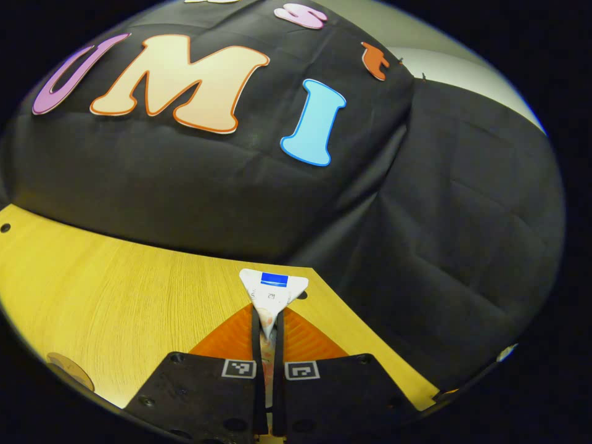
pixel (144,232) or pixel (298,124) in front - pixel (144,232)
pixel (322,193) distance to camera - 61.1 centimeters
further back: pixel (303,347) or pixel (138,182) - pixel (138,182)
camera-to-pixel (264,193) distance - 51.1 centimeters
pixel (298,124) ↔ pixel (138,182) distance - 42.6 centimeters
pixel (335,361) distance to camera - 6.5 centimeters
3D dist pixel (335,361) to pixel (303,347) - 2.4 centimeters
